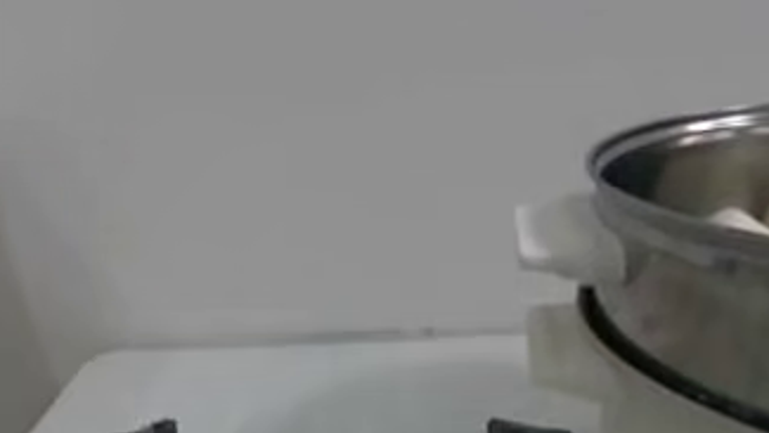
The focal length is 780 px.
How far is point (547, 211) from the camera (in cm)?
38.6
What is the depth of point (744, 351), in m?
0.28
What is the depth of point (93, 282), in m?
0.74
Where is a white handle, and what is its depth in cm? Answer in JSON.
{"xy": [566, 244], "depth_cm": 34.7}
